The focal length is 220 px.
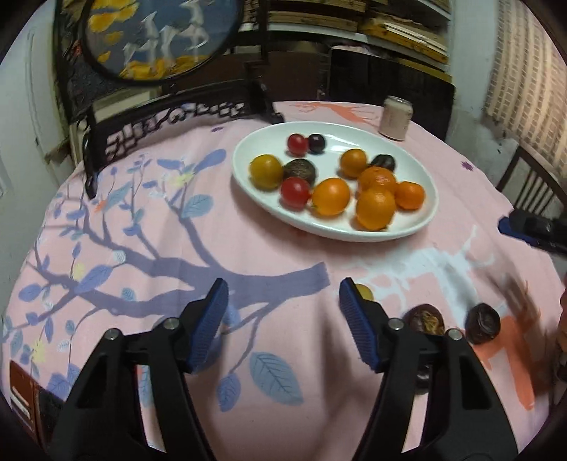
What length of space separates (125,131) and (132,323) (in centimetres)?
33.5

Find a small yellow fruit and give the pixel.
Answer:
[364, 292]

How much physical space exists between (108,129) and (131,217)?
0.677 ft

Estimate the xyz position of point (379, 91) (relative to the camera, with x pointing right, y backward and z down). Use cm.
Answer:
(52.8, -94.8, -73.2)

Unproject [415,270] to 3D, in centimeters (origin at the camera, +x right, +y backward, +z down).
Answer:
(12.7, -17.9, 4.3)

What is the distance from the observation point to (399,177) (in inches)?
10.81

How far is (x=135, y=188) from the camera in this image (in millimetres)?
248

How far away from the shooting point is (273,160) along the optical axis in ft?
0.726

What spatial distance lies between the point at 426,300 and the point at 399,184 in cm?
12.9

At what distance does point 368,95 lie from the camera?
3.161 feet

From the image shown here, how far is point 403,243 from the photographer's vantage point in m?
0.200

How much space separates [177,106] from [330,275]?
376mm

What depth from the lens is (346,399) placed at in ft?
0.342

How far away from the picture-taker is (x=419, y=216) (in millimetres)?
201

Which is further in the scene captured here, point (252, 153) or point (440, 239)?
point (252, 153)

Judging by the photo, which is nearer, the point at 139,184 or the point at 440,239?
the point at 440,239

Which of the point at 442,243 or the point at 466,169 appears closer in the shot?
the point at 442,243

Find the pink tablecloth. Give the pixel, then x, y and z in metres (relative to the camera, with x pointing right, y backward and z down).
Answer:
(247, 248), at (-0.031, -0.188, 0.020)

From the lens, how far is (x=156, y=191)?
0.790 ft
